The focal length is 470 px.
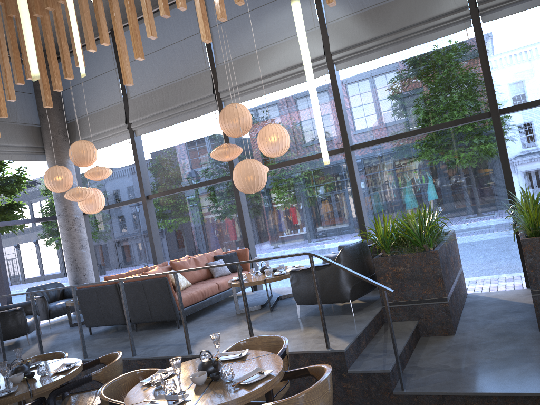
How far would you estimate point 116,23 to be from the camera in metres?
5.41

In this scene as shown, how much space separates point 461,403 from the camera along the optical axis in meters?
3.56

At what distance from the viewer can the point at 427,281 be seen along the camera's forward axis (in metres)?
4.95

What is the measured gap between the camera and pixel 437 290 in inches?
193

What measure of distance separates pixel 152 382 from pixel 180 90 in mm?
6232

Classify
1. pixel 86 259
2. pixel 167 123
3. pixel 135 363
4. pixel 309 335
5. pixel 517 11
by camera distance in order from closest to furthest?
pixel 309 335 < pixel 135 363 < pixel 517 11 < pixel 167 123 < pixel 86 259

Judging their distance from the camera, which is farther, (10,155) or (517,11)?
(10,155)

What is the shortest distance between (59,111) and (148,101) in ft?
6.99

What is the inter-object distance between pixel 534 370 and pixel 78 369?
12.6 feet

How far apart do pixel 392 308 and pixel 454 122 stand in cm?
290

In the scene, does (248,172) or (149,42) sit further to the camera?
(149,42)

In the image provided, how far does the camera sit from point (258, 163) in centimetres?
633

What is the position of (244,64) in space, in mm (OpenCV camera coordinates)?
(-428, -2316, 7825)

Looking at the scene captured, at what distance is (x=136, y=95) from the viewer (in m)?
8.93

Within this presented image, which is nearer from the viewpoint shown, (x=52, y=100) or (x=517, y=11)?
(x=517, y=11)

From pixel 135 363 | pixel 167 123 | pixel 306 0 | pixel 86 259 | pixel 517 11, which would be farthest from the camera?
pixel 86 259

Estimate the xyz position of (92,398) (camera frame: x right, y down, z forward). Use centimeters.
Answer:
(-163, 180, 430)

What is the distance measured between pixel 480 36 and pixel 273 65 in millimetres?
3050

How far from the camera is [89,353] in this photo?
18.6 ft

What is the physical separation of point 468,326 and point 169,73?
6480 millimetres

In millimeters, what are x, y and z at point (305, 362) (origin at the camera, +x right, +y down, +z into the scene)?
(314, 1409, 4130)

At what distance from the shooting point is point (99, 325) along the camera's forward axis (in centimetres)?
669

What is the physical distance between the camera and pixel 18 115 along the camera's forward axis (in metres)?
9.28
